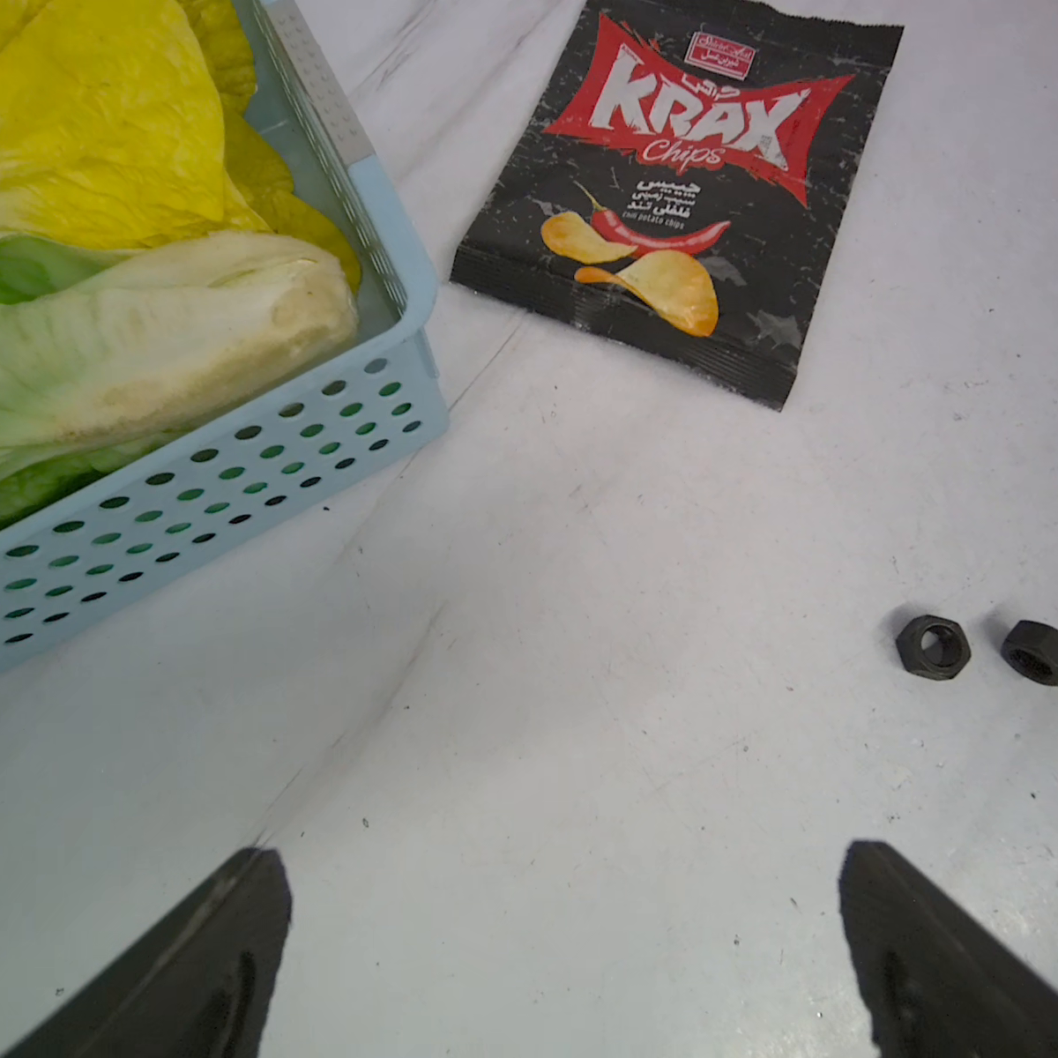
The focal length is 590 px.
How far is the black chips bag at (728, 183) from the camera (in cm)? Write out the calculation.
Physical size: about 15.1 cm
Edges: (530, 122), (840, 218)
Size in pixels = sqrt((840 - 530)^2 + (218 - 122)^2) = 325 px
Distance from the camera = focal length * physical size / size in pixels = 590 * 15.1 / 325 = 27.4 cm
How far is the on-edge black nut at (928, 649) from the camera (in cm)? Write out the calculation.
Physical size: about 2.5 cm
Edges: (901, 659), (966, 637)
Size in pixels = sqrt((966 - 901)^2 + (659 - 637)^2) = 69 px
Distance from the camera = focal length * physical size / size in pixels = 590 * 2.5 / 69 = 21.4 cm
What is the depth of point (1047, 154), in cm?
28.3
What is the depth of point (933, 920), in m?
0.075
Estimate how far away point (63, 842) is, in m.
0.221
